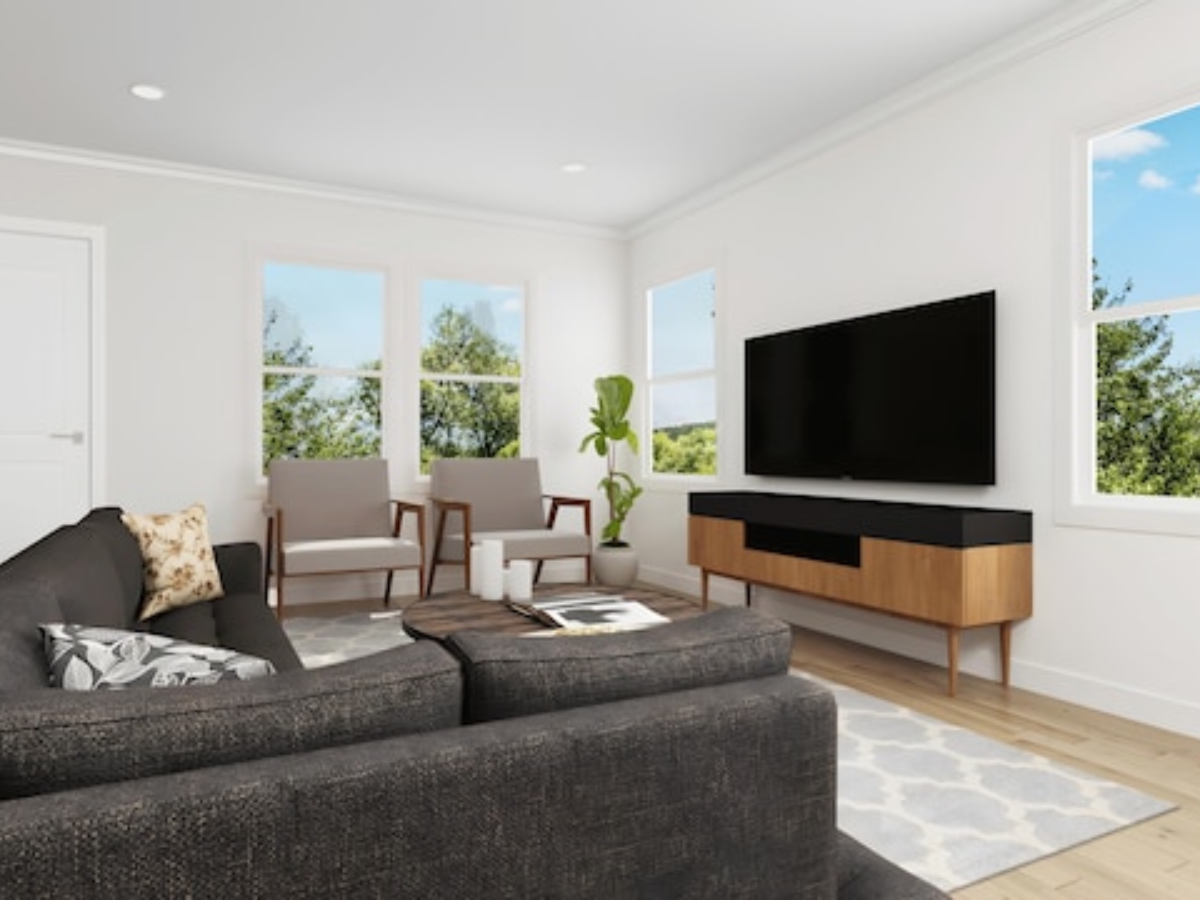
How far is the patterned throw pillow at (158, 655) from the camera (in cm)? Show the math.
Edge pixels: (47, 662), (273, 664)
Physical span ≈ 33.3 cm
Span in the image = √((273 - 47)² + (664 - 662)²) = 226 px
Focal length ≈ 790 px
Distance = focal length × physical span / span in the image = 790 × 33.3 / 226 = 116.4 cm
